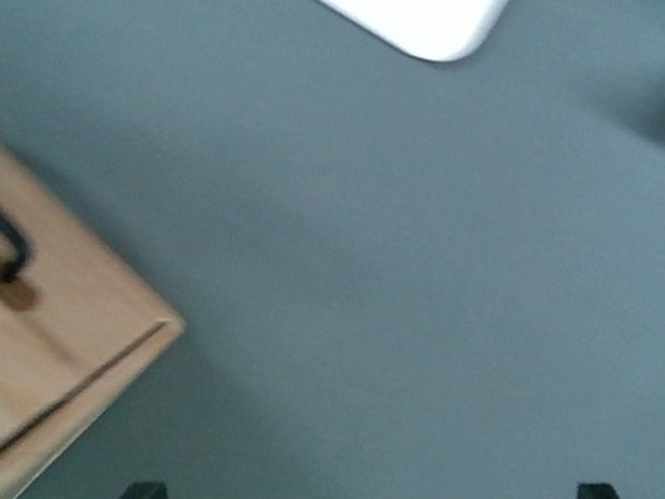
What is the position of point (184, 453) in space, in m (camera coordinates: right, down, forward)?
(-0.133, 0.186, 0.648)

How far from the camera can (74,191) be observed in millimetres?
604

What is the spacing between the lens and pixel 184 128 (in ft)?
1.88

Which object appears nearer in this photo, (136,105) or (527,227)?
(527,227)

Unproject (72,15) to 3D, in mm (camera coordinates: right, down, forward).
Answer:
(-201, -183, 566)

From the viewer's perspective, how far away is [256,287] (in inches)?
23.41

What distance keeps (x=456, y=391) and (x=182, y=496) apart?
0.28 metres

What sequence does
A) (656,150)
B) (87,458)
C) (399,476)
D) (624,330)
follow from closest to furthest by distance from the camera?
(656,150) → (624,330) → (399,476) → (87,458)

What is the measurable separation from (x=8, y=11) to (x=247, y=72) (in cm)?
19.6

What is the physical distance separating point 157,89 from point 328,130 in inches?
5.52

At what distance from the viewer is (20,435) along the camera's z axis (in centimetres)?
42.1

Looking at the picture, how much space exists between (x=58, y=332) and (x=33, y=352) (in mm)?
35

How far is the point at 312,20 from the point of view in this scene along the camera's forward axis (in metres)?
0.53

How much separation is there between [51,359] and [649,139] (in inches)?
17.67

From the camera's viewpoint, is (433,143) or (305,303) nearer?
(433,143)

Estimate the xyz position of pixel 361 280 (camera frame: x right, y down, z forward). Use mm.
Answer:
(25, 25, 576)

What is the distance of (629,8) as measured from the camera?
0.49m

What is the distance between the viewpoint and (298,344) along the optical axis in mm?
601

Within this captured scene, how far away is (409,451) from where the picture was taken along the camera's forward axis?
606 millimetres

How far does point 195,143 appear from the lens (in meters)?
0.57

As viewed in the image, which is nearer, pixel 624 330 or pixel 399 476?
pixel 624 330

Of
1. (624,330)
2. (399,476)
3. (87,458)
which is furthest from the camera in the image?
(87,458)

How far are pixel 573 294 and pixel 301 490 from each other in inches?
11.91
